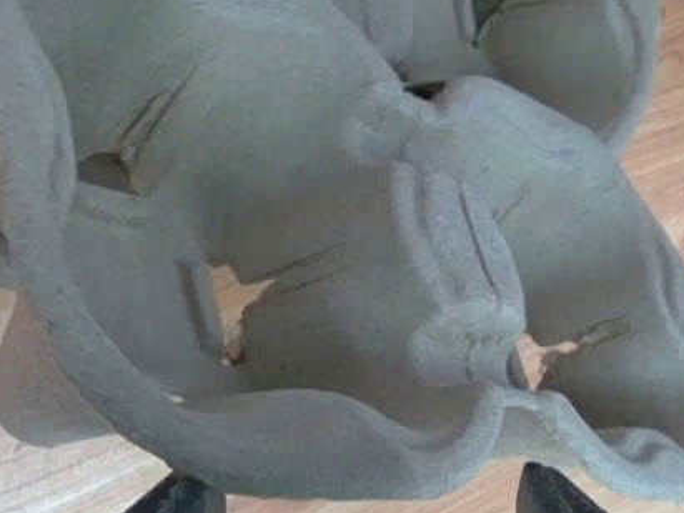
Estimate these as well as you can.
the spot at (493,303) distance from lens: 16.1 cm.
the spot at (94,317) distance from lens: 13.8 cm.
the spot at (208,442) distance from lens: 12.8 cm.
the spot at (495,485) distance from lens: 36.6 cm.
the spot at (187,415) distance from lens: 12.9 cm.
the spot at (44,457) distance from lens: 26.9 cm.
